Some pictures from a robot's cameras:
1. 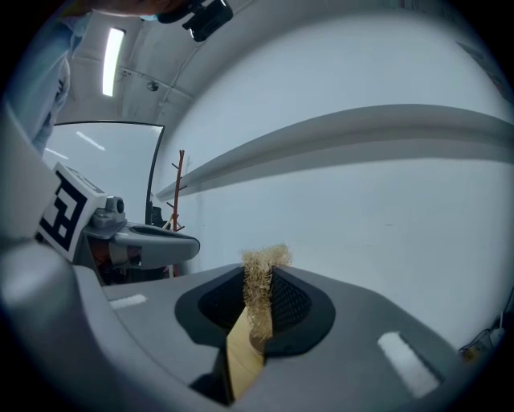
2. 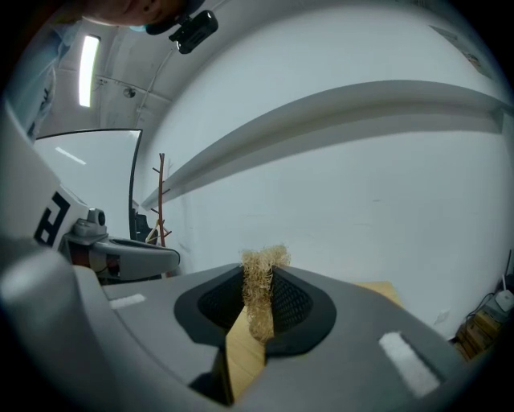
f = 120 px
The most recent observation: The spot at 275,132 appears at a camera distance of 22 inches.
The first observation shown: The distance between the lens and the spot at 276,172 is 24 inches.
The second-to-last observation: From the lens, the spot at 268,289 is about 4 inches away.
